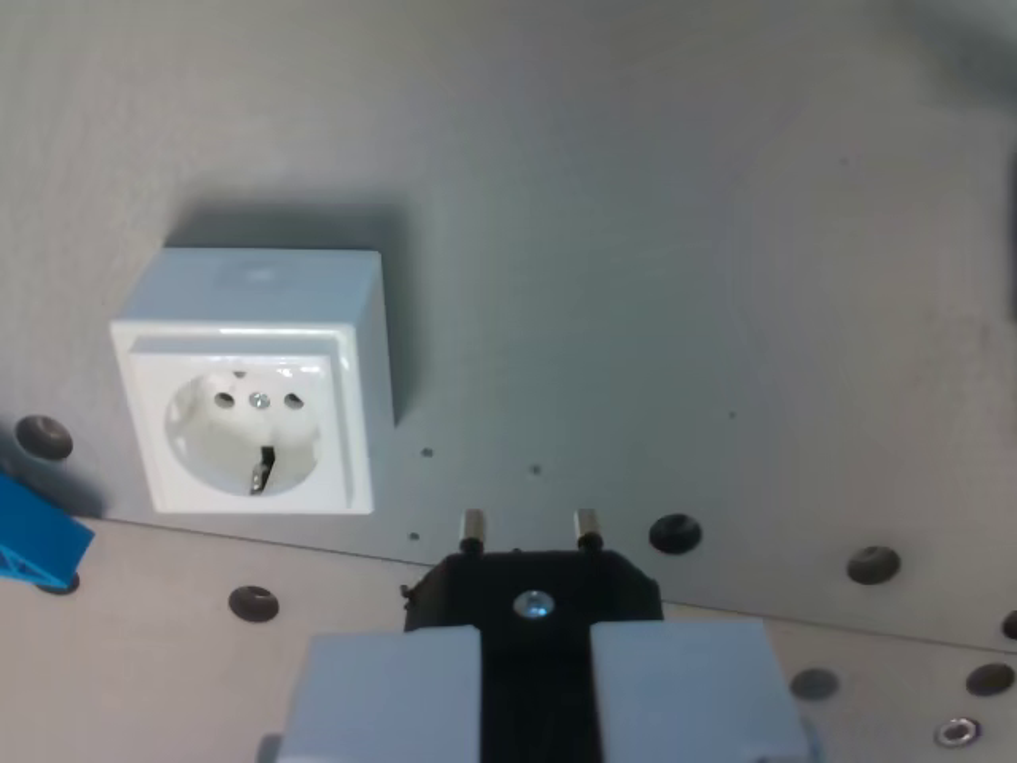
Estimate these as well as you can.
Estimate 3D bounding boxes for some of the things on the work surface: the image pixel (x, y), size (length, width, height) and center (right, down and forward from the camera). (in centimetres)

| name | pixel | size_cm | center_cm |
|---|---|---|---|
| white power socket | [256, 380] | [6.2, 5.8, 5.0] | [-6.6, -0.2, 26.8] |

